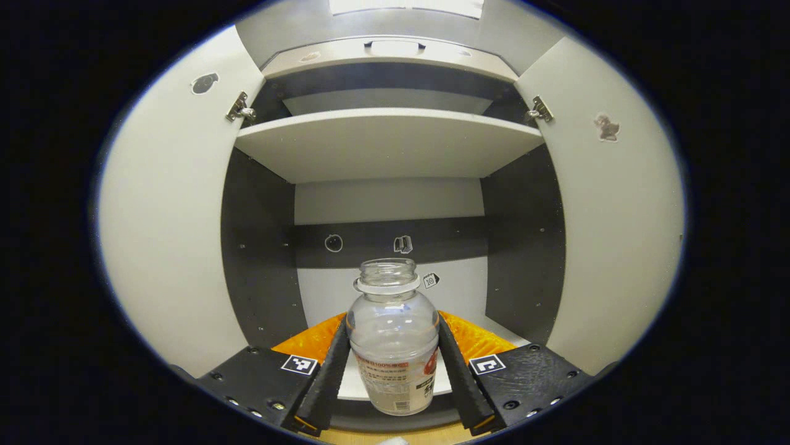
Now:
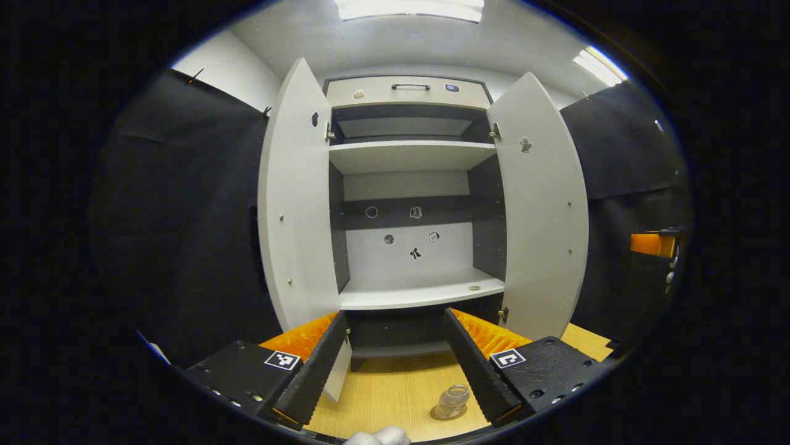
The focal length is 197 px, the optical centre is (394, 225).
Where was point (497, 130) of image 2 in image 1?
[541, 107]
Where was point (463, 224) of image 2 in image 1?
[474, 260]
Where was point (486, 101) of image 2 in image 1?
[512, 73]
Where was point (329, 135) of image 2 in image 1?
[244, 111]
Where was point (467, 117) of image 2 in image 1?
[485, 94]
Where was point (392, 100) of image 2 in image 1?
[361, 57]
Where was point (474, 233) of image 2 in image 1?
[490, 273]
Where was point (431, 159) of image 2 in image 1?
[430, 154]
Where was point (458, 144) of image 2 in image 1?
[483, 120]
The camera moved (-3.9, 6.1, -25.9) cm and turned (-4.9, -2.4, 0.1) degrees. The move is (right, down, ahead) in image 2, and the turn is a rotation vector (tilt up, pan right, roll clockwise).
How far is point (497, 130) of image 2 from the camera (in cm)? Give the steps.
Same point in image 1: (541, 107)
Lens distortion: too large to triangulate
Depth by eye ≈ 42.3 cm
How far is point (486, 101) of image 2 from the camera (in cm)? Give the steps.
Same point in image 1: (512, 73)
Lens distortion: too large to triangulate
Depth by eye ≈ 43.6 cm
